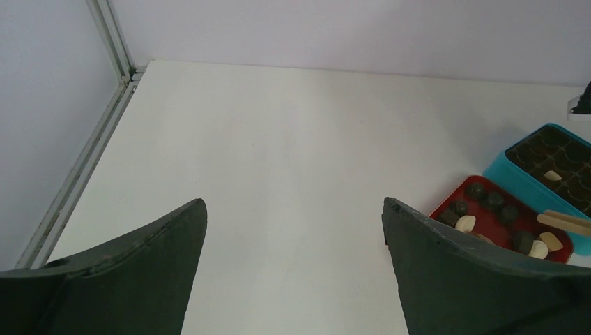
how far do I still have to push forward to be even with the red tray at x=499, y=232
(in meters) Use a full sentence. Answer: The along-axis distance from the fingertips to the red tray at x=499, y=232 works out to 0.130 m.
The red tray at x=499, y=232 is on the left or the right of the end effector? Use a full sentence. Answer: The side of the gripper that the red tray at x=499, y=232 is on is the right.
